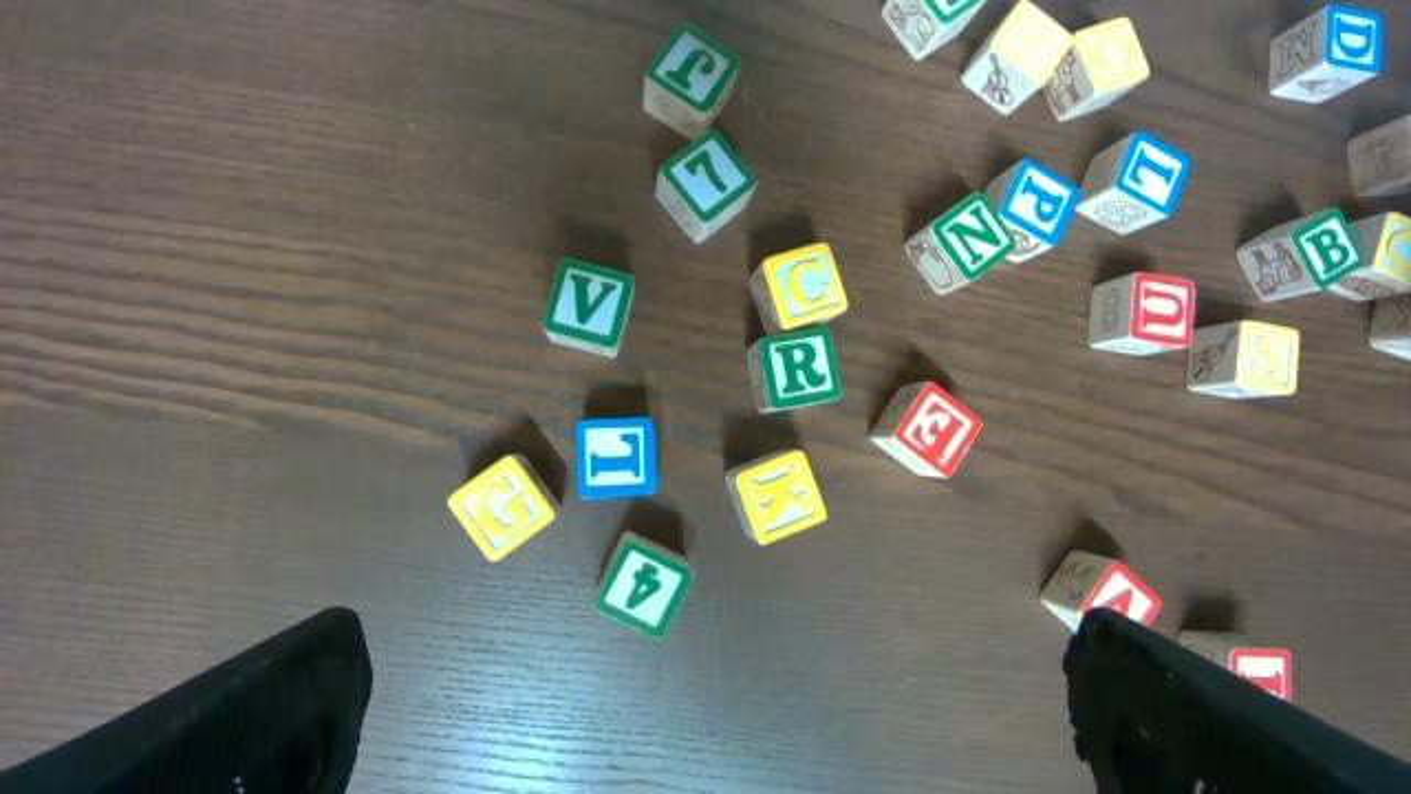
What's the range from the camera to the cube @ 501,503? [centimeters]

27.1 cm or so.

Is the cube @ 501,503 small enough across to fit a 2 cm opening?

No.

